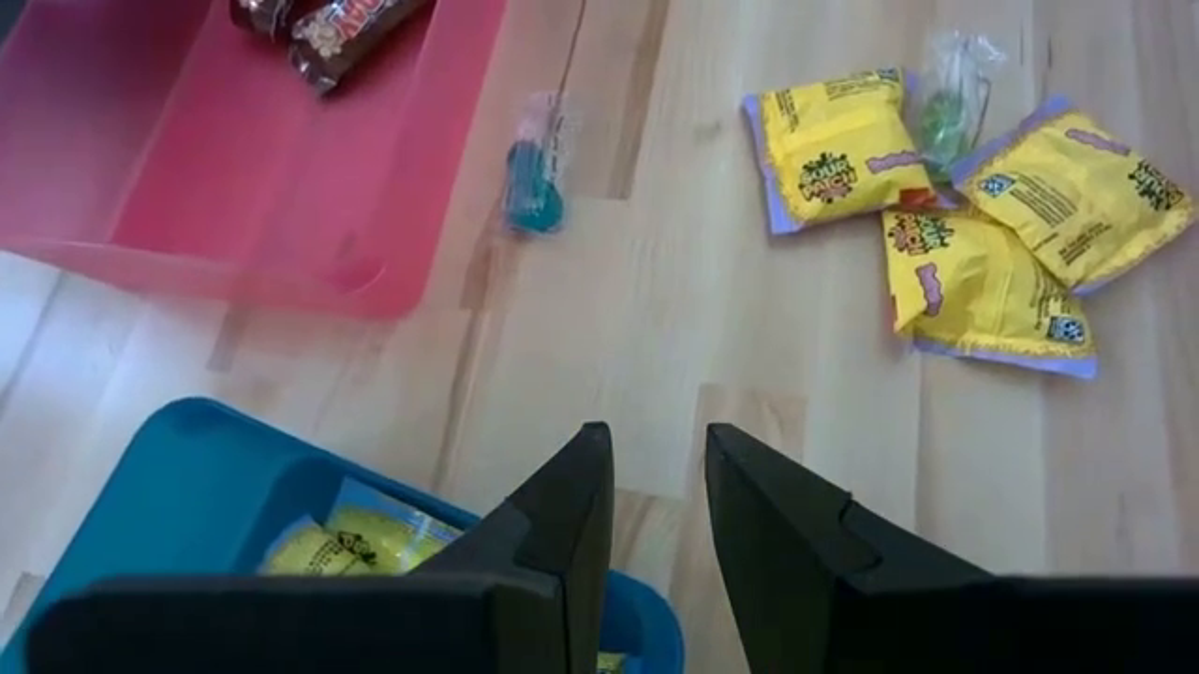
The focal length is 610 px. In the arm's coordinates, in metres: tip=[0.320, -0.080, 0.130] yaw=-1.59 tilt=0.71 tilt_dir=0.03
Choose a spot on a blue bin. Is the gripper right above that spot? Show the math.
Blue bin: at (214, 480)
Spot straight below the gripper: (650, 515)
Error right in the image ≈ -0.160 m
Error up in the image ≈ 0.012 m
Image right, in the arm's axes = (cos(yaw), sin(yaw)) = (cos(-1.59), sin(-1.59)) = (-0.019, -1.000)
Image up, in the arm's axes = (-sin(yaw), cos(yaw)) = (1.000, -0.019)
Move = error right × image right + error up × image up = -0.160 × (-0.019, -1.000) + 0.012 × (1.000, -0.019) = (0.015, 0.160) m
Target = tip + move = (0.320, -0.080) + (0.015, 0.160) = (0.335, 0.080) m
Distance to move = √(0.015² + 0.160²) = 0.161 m
Lined up (within 0.02 m)? 0.161 ≥ 0.02, so no
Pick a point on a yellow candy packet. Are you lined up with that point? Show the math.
Yellow candy packet: at (1055, 178)
Spot straight below the gripper: (650, 515)
Error right in the image ≈ 0.170 m
Error up in the image ≈ 0.128 m
Image right, in the arm's axes = (cos(yaw), sin(yaw)) = (cos(-1.59), sin(-1.59)) = (-0.019, -1.000)
Image up, in the arm's axes = (-sin(yaw), cos(yaw)) = (1.000, -0.019)
Move = error right × image right + error up × image up = 0.170 × (-0.019, -1.000) + 0.128 × (1.000, -0.019) = (0.125, -0.172) m
Target = tip + move = (0.320, -0.080) + (0.125, -0.172) = (0.445, -0.252) m
Distance to move = √(0.125² + (-0.172)²) = 0.213 m
Lined up (within 0.02 m)? 0.213 ≥ 0.02, so no
